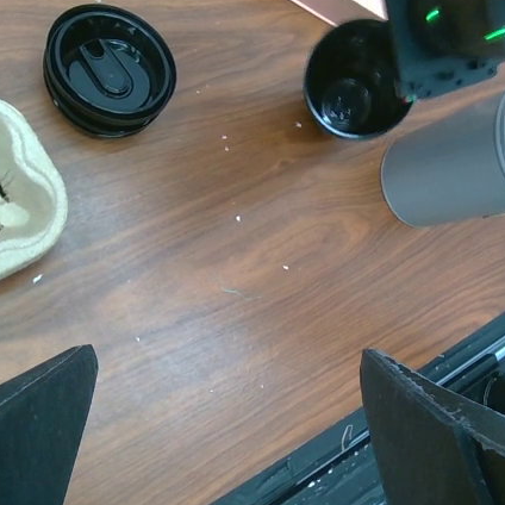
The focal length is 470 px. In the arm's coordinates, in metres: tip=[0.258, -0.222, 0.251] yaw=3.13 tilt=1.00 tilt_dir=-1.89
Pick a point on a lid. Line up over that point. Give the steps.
Lid: pixel (107, 62)
Spot straight below the gripper: (107, 336)
Error right in the image ≈ -0.012 m
Error up in the image ≈ 0.202 m
Image right, in the arm's axes = (cos(yaw), sin(yaw)) = (cos(3.13), sin(3.13)) = (-1.000, 0.012)
Image up, in the arm's axes = (-sin(yaw), cos(yaw)) = (-0.012, -1.000)
Move = error right * image right + error up * image up = -0.012 * (-1.000, 0.012) + 0.202 * (-0.012, -1.000) = (0.010, -0.202) m
Goal = tip + move = (0.258, -0.222) + (0.010, -0.202) = (0.268, -0.424) m
Length of the move = sqrt(0.010^2 + (-0.202)^2) = 0.202 m
Lined up already (within 0.02 m)? 0.202 >= 0.02, so no
